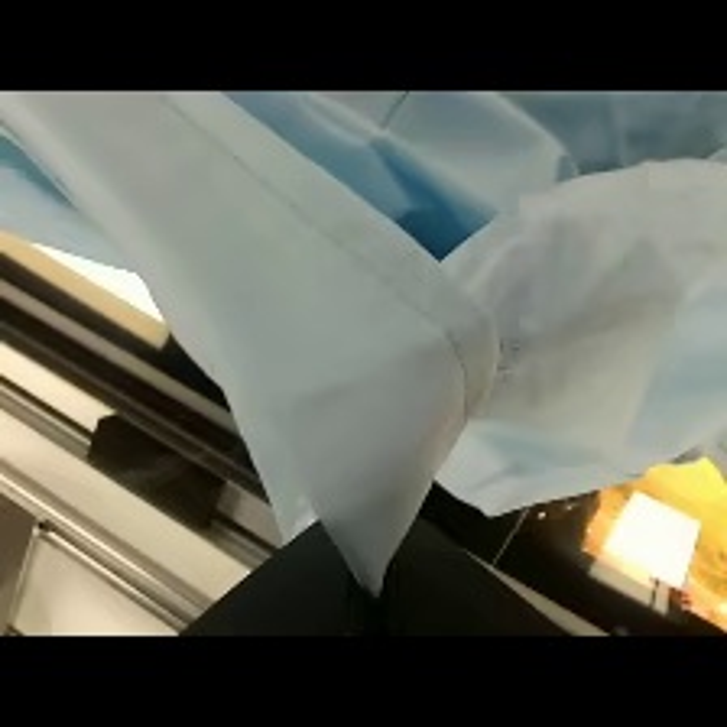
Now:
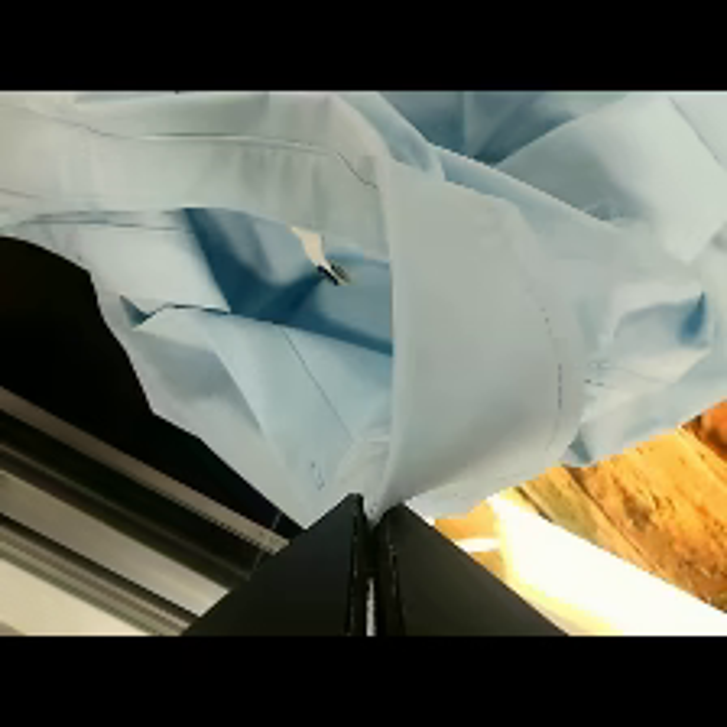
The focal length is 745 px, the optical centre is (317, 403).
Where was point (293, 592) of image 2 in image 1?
on the gripper
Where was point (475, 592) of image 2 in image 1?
on the gripper
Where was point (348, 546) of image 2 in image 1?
on the gripper
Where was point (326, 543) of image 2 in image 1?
on the gripper
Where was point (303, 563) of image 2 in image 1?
on the gripper
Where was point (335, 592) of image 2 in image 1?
on the gripper
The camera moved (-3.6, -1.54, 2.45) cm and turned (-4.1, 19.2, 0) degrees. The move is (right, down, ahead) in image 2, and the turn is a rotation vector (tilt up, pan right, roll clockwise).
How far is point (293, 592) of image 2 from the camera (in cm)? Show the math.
In image 1: it moves with the camera, so can't triangulate
Depth by eye ≈ 11.4 cm
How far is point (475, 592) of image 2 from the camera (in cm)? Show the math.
In image 1: it moves with the camera, so can't triangulate
Depth by eye ≈ 11.5 cm
